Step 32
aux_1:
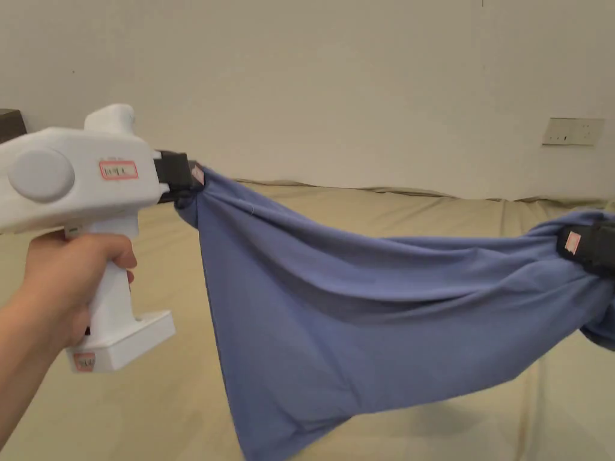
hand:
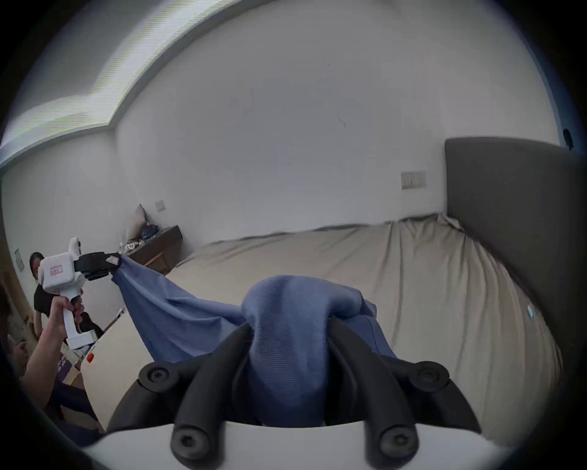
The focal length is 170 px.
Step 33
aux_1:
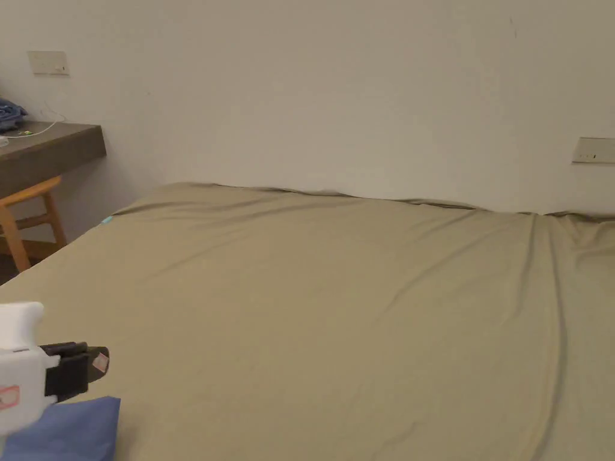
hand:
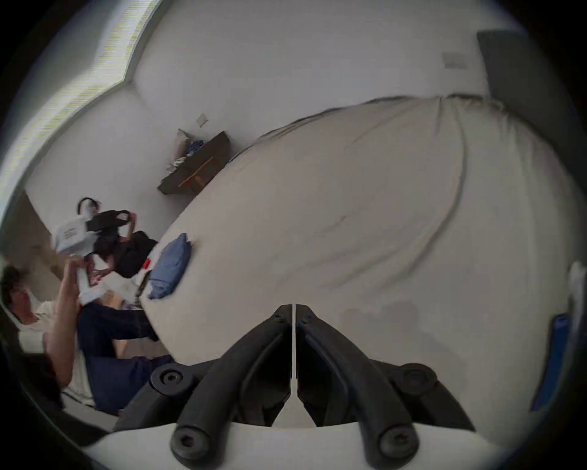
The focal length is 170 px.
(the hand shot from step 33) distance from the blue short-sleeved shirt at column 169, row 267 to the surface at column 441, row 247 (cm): 68.9
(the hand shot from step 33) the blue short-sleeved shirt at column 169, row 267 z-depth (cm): 47.0
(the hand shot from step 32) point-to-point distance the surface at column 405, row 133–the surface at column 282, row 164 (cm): 79.6
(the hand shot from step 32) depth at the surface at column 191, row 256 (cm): 128.8
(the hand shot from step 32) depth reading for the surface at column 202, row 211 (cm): 135.8
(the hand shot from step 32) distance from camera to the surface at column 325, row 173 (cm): 101.2
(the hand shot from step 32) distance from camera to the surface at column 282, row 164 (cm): 104.9
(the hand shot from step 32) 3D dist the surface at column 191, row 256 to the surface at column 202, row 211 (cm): 39.0
